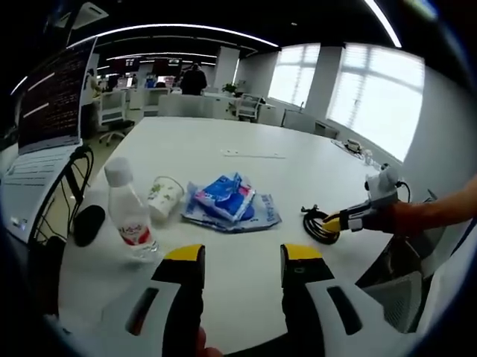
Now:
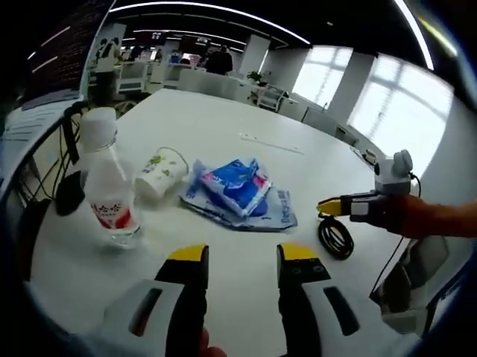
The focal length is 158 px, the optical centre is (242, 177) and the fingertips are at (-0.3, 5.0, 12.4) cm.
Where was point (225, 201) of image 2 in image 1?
[218, 212]
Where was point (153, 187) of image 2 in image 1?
[159, 210]
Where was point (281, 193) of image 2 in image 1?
[264, 197]
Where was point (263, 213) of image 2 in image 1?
[251, 216]
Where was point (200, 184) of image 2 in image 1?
[196, 202]
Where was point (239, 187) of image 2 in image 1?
[227, 198]
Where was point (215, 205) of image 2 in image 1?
[210, 216]
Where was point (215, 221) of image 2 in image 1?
[213, 229]
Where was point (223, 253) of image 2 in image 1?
[223, 252]
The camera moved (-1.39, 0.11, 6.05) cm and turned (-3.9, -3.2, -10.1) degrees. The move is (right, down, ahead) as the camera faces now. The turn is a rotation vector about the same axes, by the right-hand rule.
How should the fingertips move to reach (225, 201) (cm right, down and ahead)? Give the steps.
In image 1: (218, 212)
Lens distortion: small
With the camera's turn undone = (218, 212) rotated by (3.9, 3.2, 10.1) degrees = (222, 197)
Shift in y = 197 - 201 = -4 px, too small to triangulate
Depth by eye: about 25.2 cm
Right of the camera: about -2.8 cm
Down from the camera: about 4.0 cm
From the fingertips = (right, down, depth) - fingertips = (-2.8, 4.0, 25.2) - (-0.3, 5.0, 12.4) = (-2.5, -1.0, 12.8) cm
Between the fingers? no
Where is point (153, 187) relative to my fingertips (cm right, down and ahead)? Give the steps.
In image 1: (159, 210)
Lens distortion: too large to triangulate
Depth by eye: about 19.8 cm
Right of the camera: about -12.6 cm
Down from the camera: about 1.5 cm
From the fingertips = (right, down, depth) - fingertips = (-12.6, 1.5, 19.8) - (-0.3, 5.0, 12.4) = (-12.3, -3.5, 7.4) cm
Between the fingers? no
